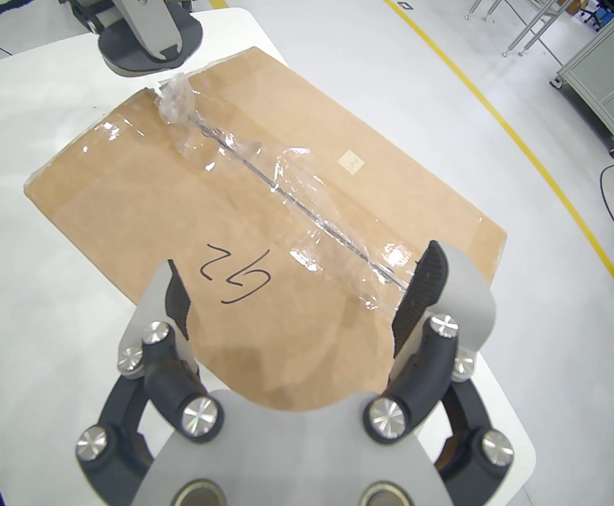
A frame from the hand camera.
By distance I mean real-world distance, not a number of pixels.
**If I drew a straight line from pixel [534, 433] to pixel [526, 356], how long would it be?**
327 mm.

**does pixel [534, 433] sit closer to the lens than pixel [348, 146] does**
No.

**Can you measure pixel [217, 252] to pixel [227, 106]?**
132 mm.

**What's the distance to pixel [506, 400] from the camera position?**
343 mm.

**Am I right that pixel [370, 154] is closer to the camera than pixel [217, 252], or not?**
No.

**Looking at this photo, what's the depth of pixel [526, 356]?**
1083 mm.

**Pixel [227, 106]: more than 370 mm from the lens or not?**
No.

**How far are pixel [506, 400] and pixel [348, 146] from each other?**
424 mm.

